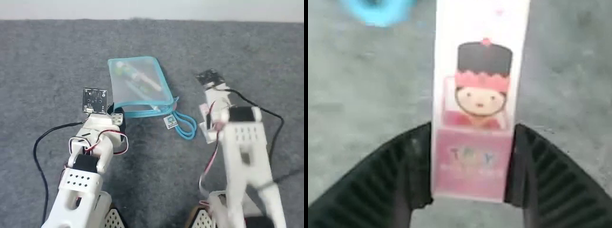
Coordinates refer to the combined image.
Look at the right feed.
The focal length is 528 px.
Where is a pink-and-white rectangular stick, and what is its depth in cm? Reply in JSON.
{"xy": [483, 11], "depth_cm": 11.0}
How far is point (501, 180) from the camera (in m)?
0.126
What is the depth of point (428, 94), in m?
0.208
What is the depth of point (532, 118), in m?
0.212
